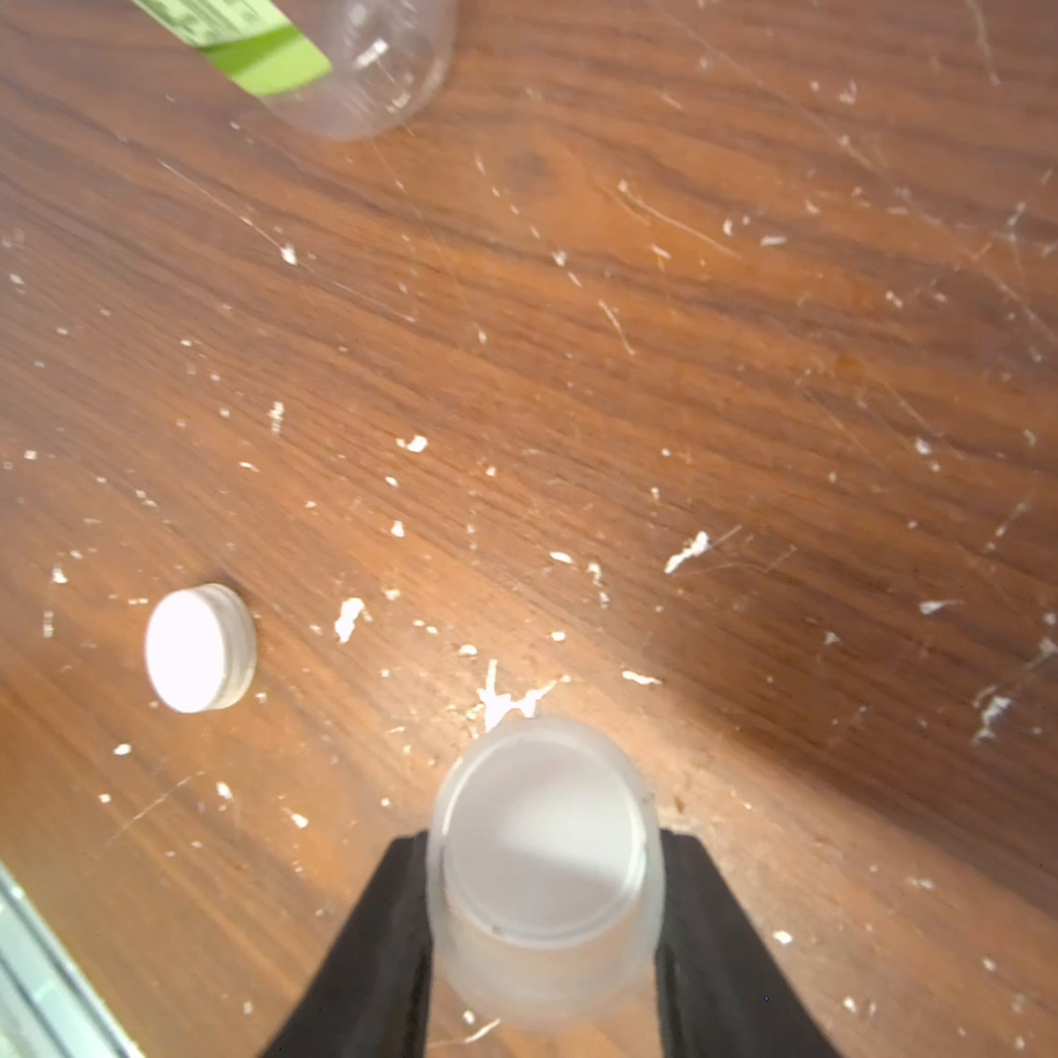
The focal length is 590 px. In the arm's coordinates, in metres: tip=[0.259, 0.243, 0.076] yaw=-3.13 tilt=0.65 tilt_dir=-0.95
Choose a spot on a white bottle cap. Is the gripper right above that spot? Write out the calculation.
White bottle cap: at (545, 865)
Where the gripper would land: (521, 871)
Gap right in the image ≈ 0.007 m
Gap up in the image ≈ 0.006 m
Image right, in the arm's axes = (cos(yaw), sin(yaw)) = (cos(-3.13), sin(-3.13)) = (-1.000, -0.012)
Image up, in the arm's axes = (-sin(yaw), cos(yaw)) = (0.012, -1.000)
Move = gap right × image right + gap up × image up = 0.007 × (-1.000, -0.012) + 0.006 × (0.012, -1.000) = (-0.007, -0.006) m
Target = tip + move = (0.259, 0.243) + (-0.007, -0.006) = (0.252, 0.237) m
Distance to move = √((-0.007)² + (-0.006)²) = 0.009 m
Lined up (within 0.02 m)? 0.009 < 0.02, so yes
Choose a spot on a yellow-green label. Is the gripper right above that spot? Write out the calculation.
Yellow-green label: at (245, 34)
Where the gripper would land: (521, 871)
Gap right in the image ≈ -0.078 m
Gap up in the image ≈ 0.165 m
Image right, in the arm's axes = (cos(yaw), sin(yaw)) = (cos(-3.13), sin(-3.13)) = (-1.000, -0.012)
Image up, in the arm's axes = (-sin(yaw), cos(yaw)) = (0.012, -1.000)
Move = gap right × image right + gap up × image up = -0.078 × (-1.000, -0.012) + 0.165 × (0.012, -1.000) = (0.080, -0.164) m
Target = tip + move = (0.259, 0.243) + (0.080, -0.164) = (0.339, 0.079) m
Distance to move = √(0.080² + (-0.164)²) = 0.182 m
Lined up (within 0.02 m)? 0.182 ≥ 0.02, so no
